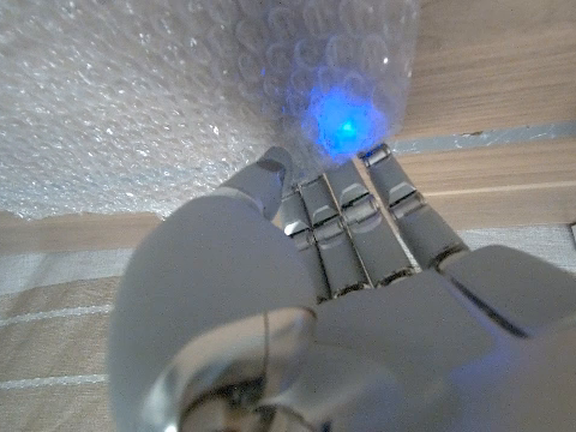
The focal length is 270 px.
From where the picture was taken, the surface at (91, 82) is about 122 millimetres away.
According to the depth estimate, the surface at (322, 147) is 126 millimetres from the camera.
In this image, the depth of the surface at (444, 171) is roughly 208 millimetres.
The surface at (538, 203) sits 282 millimetres from the camera.
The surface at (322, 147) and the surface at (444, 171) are 137 millimetres apart.
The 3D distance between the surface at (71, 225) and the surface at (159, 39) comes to 365 millimetres.
